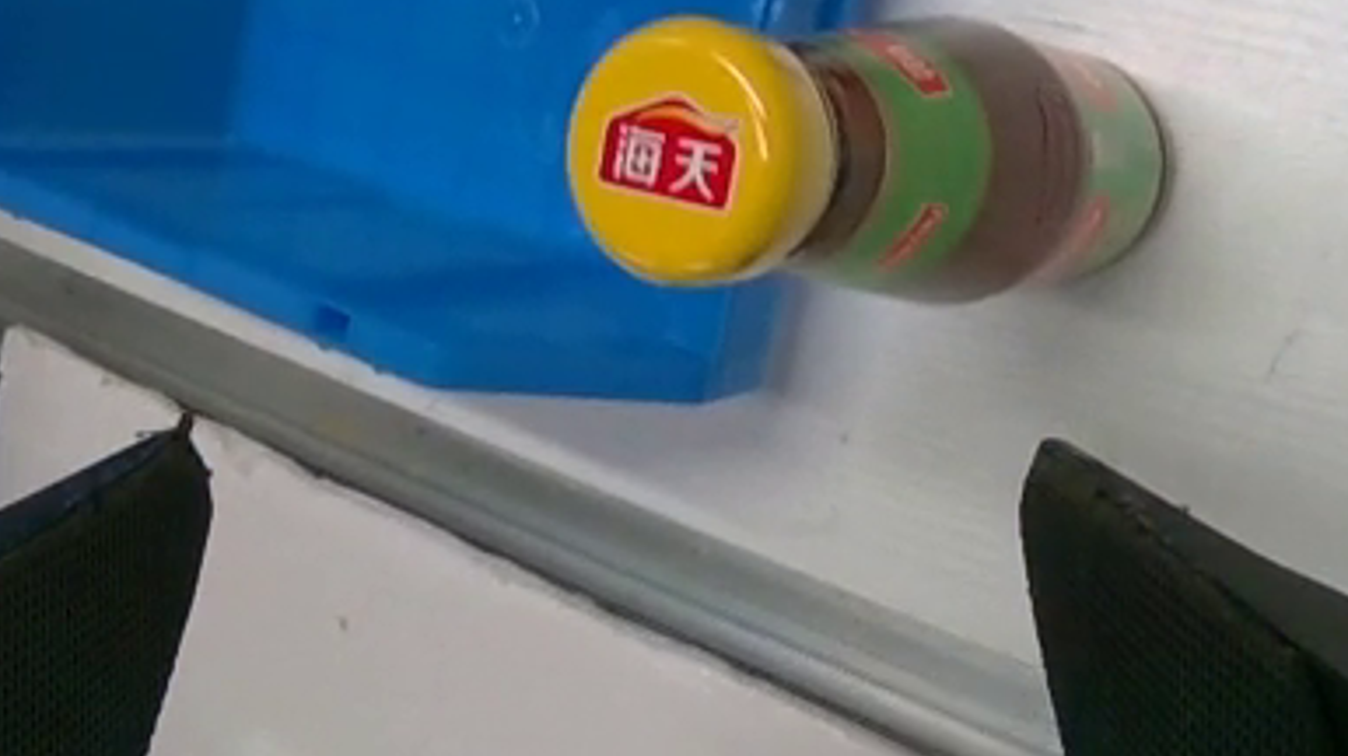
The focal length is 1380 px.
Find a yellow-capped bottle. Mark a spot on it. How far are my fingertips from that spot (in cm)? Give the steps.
Where the fingertips would meet: pixel (611, 460), depth ≈ 14.9 cm
Yellow-capped bottle: pixel (943, 162), depth ≈ 19.9 cm
Forward = object depth − fingertip depth = 19.9 − 14.9 = 5.0 cm
Right of the fingertips ≈ 4.6 cm
Down from the fingertips ≈ -3.8 cm
Total distance = √(forward² + right² + down²) = √(5.0² + 4.6² + (-3.8)²) = 7.8 cm
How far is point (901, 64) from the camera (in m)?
0.20
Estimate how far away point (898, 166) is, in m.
0.19
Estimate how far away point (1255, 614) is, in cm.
9.5
